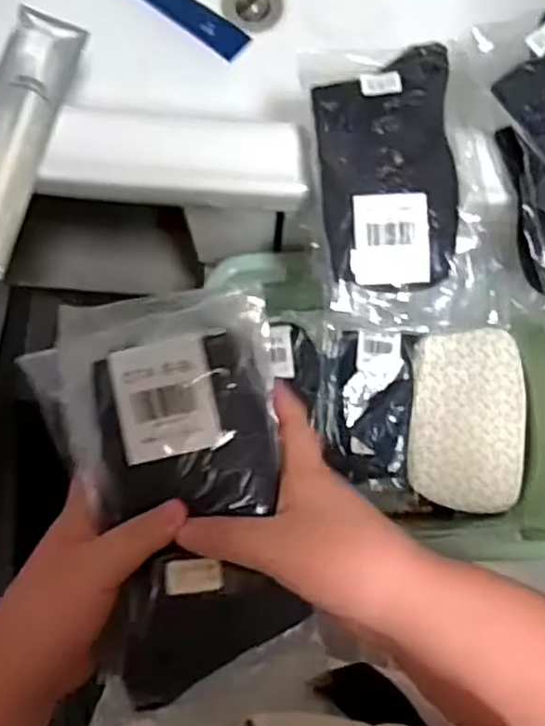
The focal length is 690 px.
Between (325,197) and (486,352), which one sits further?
(486,352)

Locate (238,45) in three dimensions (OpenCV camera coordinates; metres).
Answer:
(-0.033, -0.310, 0.659)

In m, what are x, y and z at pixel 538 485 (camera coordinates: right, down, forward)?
(0.274, 0.126, 0.731)

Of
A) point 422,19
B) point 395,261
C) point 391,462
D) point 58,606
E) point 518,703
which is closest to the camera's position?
point 518,703

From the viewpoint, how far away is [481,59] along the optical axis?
1.505 ft

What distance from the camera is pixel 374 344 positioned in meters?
0.76

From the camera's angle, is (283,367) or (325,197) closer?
(325,197)

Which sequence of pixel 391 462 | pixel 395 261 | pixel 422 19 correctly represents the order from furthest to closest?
pixel 391 462, pixel 422 19, pixel 395 261

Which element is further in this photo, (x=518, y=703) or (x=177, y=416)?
(x=177, y=416)

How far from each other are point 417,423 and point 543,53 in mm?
417

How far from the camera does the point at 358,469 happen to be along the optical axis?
737 mm

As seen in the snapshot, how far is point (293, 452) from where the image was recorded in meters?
0.36

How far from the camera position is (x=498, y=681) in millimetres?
285

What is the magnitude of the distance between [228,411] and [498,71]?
299 millimetres

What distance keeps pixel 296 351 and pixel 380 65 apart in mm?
341

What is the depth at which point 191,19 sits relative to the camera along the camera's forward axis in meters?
0.66

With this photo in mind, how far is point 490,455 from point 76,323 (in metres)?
0.50

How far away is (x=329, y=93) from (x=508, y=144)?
0.13 metres

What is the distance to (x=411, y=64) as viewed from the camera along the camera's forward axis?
460 mm

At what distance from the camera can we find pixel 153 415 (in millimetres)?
335

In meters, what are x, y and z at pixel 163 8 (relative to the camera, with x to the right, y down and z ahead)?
(-0.108, -0.351, 0.666)

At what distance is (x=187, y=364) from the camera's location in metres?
0.34

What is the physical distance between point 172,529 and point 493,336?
51.5cm
